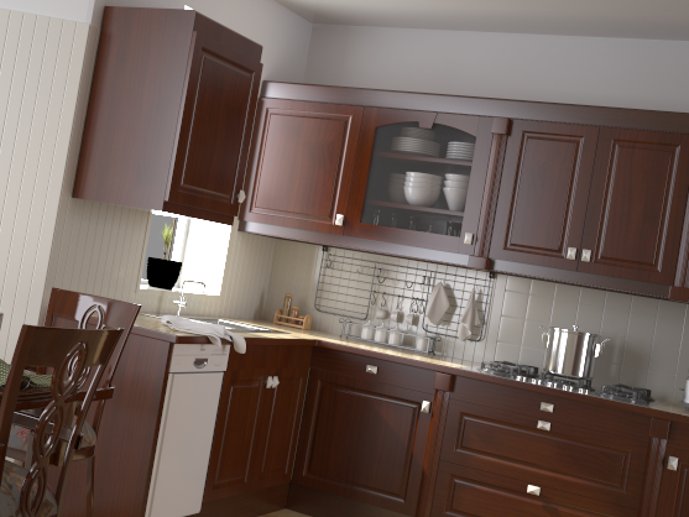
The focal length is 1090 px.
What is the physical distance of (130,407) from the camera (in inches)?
160

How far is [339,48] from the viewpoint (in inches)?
231

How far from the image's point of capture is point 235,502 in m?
4.70

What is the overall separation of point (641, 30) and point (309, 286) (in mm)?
2064

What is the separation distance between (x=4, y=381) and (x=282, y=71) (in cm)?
352

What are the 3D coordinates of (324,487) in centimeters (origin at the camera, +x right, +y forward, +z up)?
(-10, 508, -105)

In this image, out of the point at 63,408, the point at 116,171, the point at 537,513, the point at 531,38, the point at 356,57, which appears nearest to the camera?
the point at 63,408

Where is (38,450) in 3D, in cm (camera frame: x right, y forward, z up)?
(-65, 229, -41)

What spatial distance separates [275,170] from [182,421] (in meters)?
1.69

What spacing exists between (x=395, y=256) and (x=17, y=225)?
6.38 feet

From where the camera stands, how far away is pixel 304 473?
16.8 feet

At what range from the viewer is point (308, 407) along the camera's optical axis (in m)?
5.14

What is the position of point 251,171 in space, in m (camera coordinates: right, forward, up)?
(-0.47, 5.49, 0.44)

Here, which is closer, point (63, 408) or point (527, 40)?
point (63, 408)

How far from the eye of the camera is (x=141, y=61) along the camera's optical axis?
4.18 meters

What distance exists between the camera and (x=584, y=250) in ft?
15.7

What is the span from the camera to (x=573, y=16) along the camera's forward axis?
5012 millimetres

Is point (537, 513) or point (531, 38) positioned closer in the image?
point (537, 513)

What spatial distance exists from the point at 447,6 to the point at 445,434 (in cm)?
196

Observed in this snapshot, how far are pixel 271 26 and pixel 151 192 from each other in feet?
5.68

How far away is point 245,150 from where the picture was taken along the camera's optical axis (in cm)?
456

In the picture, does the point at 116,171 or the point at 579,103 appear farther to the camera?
the point at 579,103

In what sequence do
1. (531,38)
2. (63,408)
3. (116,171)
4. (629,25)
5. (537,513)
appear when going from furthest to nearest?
(531,38), (629,25), (537,513), (116,171), (63,408)
